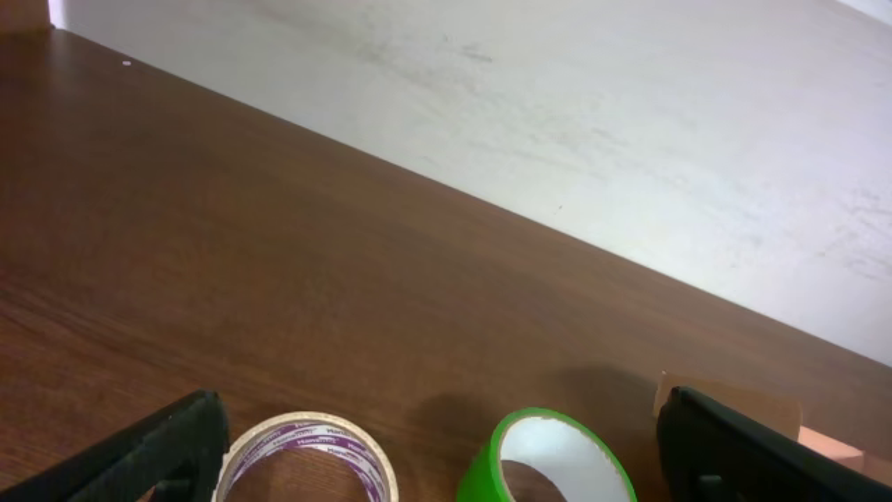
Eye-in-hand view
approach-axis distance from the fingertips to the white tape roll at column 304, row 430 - 0.108 meters
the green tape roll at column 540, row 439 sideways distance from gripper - Right by 0.058 meters
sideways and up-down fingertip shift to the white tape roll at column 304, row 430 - Left by 0.079 meters / down by 0.125 meters
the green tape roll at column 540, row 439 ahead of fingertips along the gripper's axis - 0.133 meters
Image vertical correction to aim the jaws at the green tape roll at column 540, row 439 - Down
